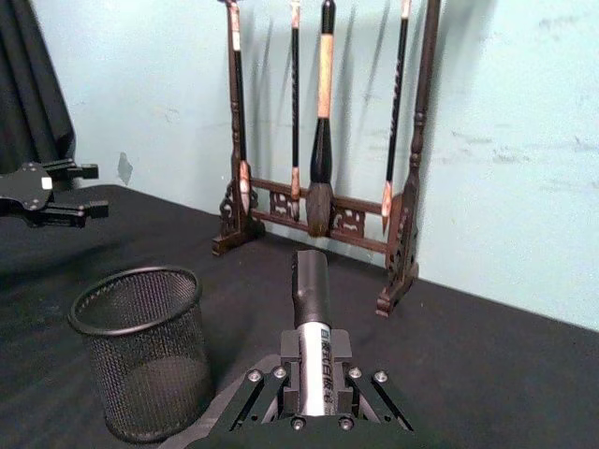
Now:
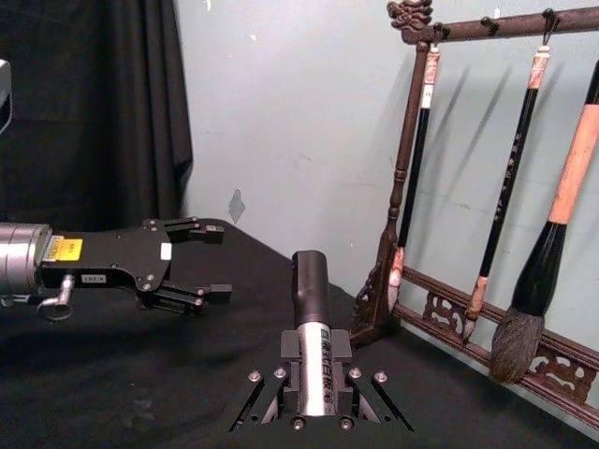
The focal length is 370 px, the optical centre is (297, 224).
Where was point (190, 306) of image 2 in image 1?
[74, 218]
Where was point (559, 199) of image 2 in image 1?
[320, 101]
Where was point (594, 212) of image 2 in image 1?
[359, 113]
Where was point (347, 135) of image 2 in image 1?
[202, 85]
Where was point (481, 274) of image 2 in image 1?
[293, 166]
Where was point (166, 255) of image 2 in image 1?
[47, 186]
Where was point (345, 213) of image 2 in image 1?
[213, 152]
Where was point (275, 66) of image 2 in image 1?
[132, 31]
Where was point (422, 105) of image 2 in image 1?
[234, 48]
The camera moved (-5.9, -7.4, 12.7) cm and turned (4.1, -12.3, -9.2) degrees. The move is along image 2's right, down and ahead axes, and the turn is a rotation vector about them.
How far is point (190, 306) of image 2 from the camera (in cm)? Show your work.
Match in image 1: (74, 218)
Lens distortion: small
Without the rotation = (74, 218) rotated by (-4.1, 12.3, 9.2) degrees = (173, 218)
Parallax in y = 218 − 306 = -88 px
Pixels from centre = 218 − 224 = -6 px
Depth = (focal length × move down − pixels from centre × move ahead) ÷ parallax = (370 × (-7.4) − (-6) × 12.7) ÷ (-88) = (-2738 − (-76.2)) ÷ (-88) = -2661.8 ÷ (-88) = 30.2 cm
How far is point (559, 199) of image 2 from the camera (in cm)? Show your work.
Match in image 1: (320, 101)
Lens distortion: small
Without the rotation = (320, 101) rotated by (-4.1, 12.3, 9.2) degrees = (418, 137)
Parallax in x = 418 − 559 = -141 px
Pixels from centre = 418 − 297 = 121 px
Depth = (focal length × move right − pixels from centre × move ahead) ÷ parallax = (370 × (-5.9) − 121 × 12.7) ÷ (-141) = (-2183 − 1536.7) ÷ (-141) = -3719.7 ÷ (-141) = 26.4 cm
